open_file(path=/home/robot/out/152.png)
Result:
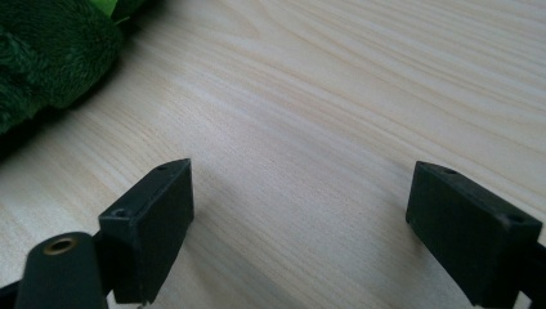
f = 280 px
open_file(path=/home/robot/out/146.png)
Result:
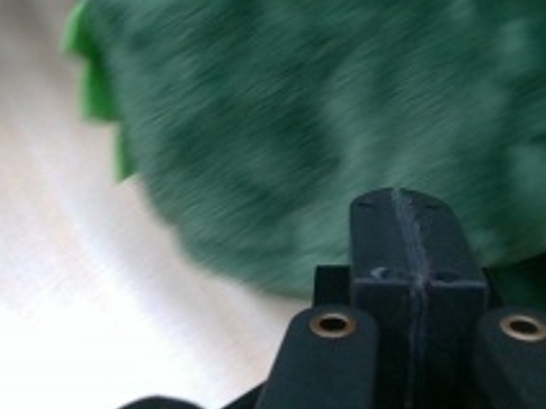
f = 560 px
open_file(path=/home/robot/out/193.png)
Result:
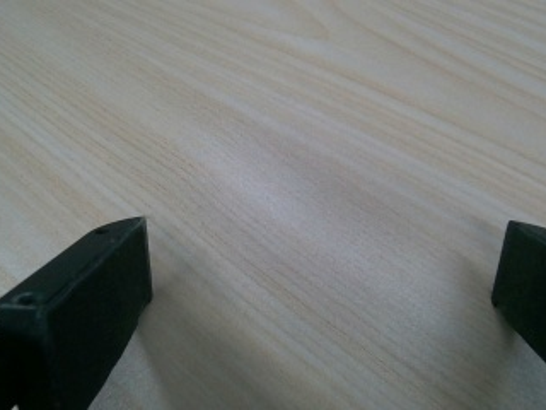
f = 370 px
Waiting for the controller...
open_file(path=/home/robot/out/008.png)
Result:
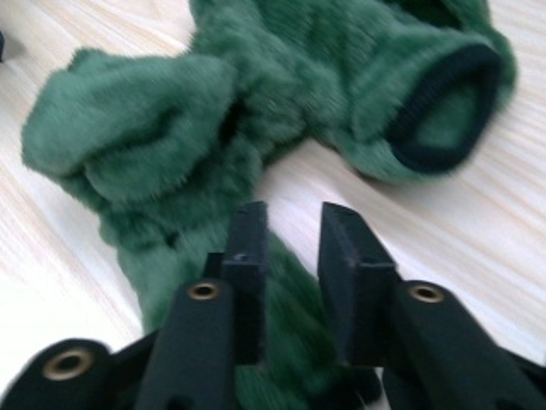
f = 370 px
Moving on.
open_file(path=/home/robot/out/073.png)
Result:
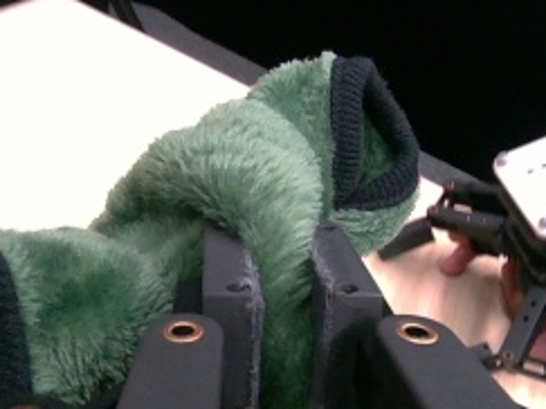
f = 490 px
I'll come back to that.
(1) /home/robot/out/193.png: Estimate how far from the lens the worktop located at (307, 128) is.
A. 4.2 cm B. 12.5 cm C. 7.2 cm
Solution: B.
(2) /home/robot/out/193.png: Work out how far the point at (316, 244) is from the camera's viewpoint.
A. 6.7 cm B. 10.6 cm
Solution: B.
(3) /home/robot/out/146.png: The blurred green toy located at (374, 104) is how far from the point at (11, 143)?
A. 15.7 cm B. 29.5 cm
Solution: A.
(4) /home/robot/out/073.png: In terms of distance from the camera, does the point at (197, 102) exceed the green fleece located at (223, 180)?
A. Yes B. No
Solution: A.
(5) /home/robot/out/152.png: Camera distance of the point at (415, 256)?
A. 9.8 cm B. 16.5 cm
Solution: A.
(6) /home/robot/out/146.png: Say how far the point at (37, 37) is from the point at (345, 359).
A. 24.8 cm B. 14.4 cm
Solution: A.
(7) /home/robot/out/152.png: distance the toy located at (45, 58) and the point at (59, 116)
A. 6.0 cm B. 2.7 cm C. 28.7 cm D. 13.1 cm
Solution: B.
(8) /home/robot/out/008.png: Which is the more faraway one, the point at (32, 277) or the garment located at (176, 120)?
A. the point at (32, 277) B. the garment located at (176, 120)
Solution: A.
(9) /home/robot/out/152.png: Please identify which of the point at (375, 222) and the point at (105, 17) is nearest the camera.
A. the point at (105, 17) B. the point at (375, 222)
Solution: B.
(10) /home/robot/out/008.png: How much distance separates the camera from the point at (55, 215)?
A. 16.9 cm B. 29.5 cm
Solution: A.
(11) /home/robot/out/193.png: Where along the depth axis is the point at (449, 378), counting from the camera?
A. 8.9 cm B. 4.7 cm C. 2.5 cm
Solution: A.
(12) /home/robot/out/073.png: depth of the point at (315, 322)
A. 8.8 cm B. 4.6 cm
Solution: A.
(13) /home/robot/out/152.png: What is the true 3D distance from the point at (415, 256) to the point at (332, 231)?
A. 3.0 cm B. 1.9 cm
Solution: A.
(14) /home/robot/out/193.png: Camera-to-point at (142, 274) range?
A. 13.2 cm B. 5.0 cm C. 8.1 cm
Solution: C.
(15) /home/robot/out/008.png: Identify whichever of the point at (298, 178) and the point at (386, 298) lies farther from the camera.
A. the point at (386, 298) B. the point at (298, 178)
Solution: B.
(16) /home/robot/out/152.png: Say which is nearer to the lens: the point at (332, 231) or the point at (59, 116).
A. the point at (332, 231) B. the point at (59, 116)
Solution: A.
